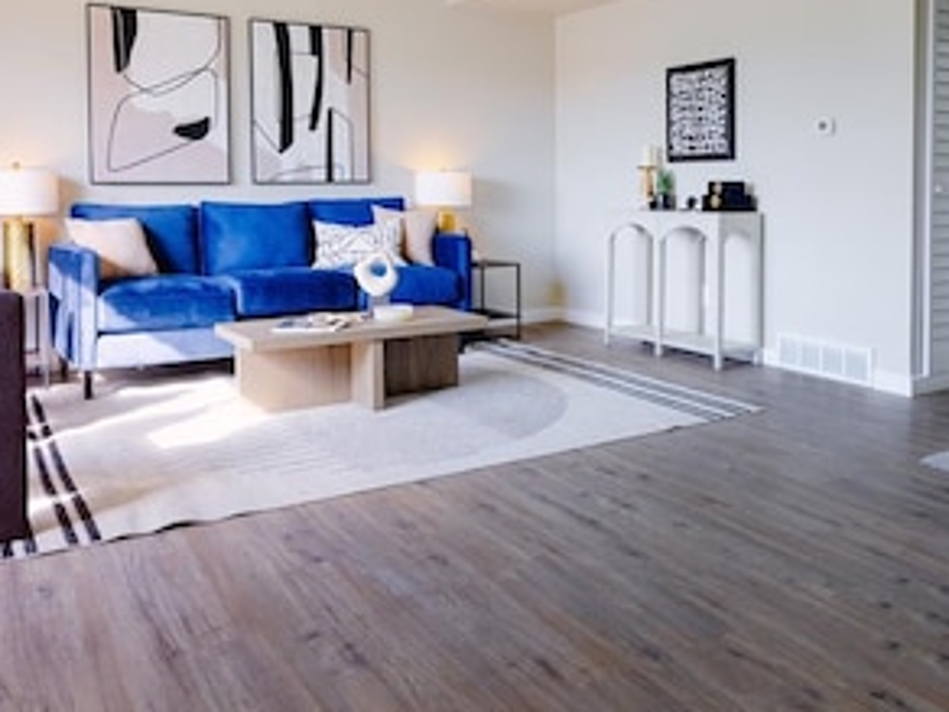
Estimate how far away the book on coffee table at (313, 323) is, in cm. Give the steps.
Edge pixels: (275, 322), (364, 317)
True size ≈ 41.1 cm
Size in the image = √((364 - 275)² + (322 - 317)²) = 89 px
Focal length ≈ 930 px
Distance = focal length × true size / size in the image = 930 × 41.1 / 89 = 429.5 cm
